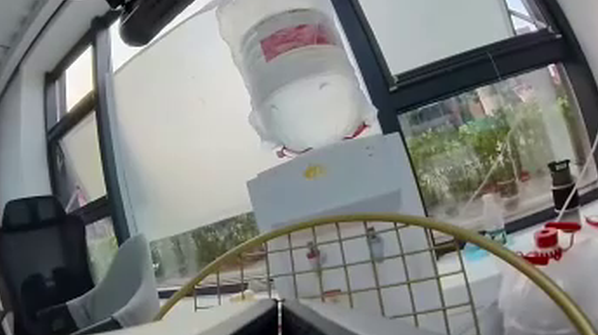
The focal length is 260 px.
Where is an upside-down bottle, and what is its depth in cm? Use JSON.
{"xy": [291, 66], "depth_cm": 49.9}
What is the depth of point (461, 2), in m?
0.908
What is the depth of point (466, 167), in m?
0.984
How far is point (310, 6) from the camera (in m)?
0.508
